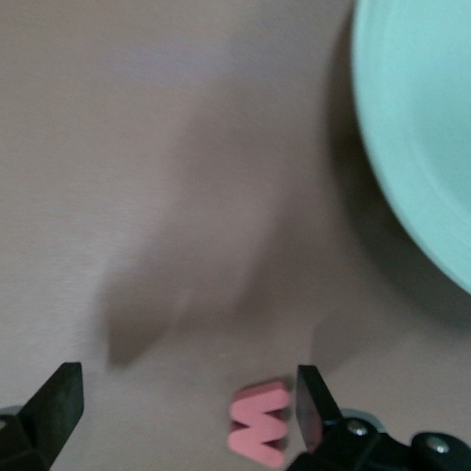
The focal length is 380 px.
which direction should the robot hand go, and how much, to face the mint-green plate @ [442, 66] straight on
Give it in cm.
9.3 centimetres to the right; 12.5 centimetres up
